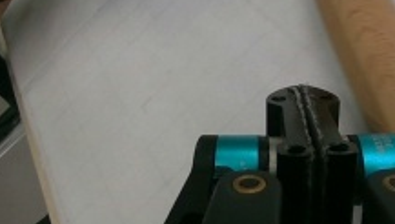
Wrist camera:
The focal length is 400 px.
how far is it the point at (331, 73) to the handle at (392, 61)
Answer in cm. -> 2
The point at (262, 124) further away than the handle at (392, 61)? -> Yes
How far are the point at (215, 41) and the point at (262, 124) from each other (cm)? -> 5
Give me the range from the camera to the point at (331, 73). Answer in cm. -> 13
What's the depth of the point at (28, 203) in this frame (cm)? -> 118
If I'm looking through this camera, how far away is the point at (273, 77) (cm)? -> 14
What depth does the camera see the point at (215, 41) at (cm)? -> 17
